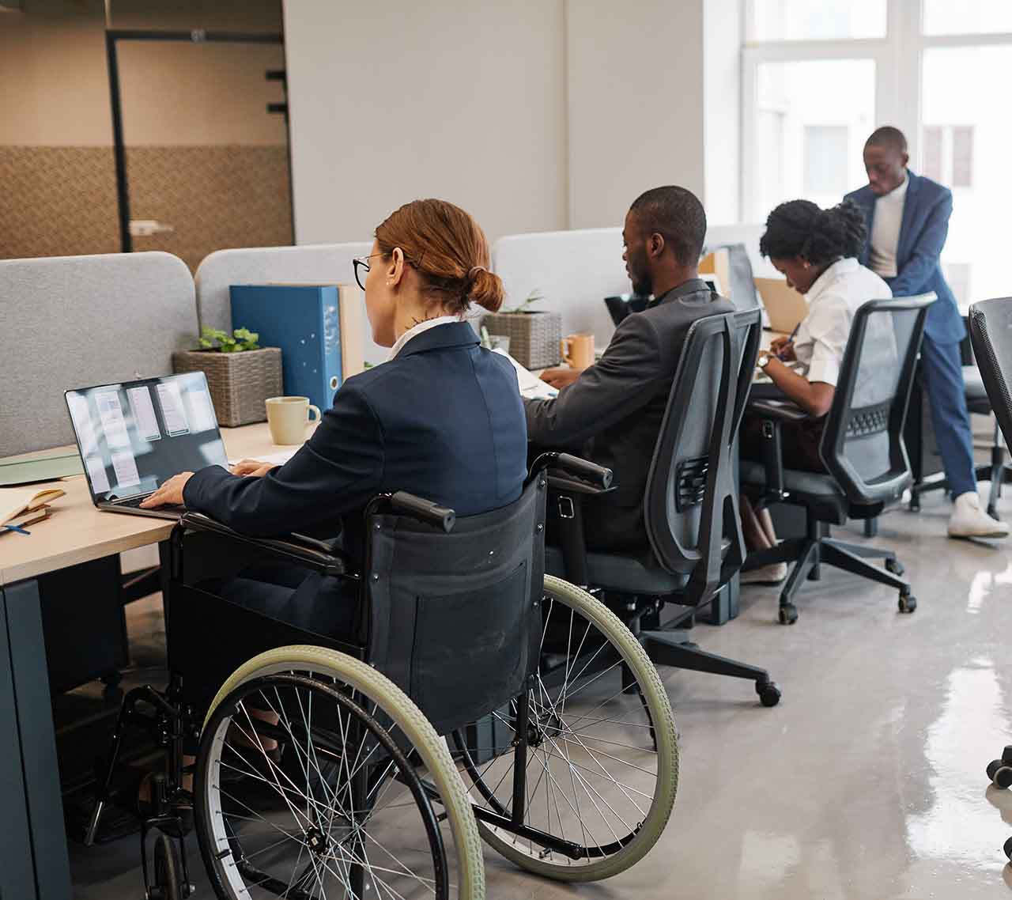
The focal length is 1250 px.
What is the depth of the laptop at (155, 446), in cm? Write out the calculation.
Edges: (80, 458), (218, 423)
Real span ≈ 24.8 cm
Span in the image = √((218 − 80)² + (458 − 423)²) = 142 px
Depth = focal length × real span ÷ span in the image = 1250 × 24.8 ÷ 142 = 218.3 cm
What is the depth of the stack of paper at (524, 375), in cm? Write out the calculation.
Edges: (491, 349), (553, 397)
Real span ≈ 19.0 cm
Span in the image = √((553 − 491)² + (397 − 349)²) = 78 px
Depth = focal length × real span ÷ span in the image = 1250 × 19.0 ÷ 78 = 304.5 cm
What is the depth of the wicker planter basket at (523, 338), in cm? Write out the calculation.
Edges: (481, 321), (561, 321)
Real span ≈ 22.7 cm
Span in the image = 561 − 481 = 80 px
Depth = focal length × real span ÷ span in the image = 1250 × 22.7 ÷ 80 = 354.7 cm
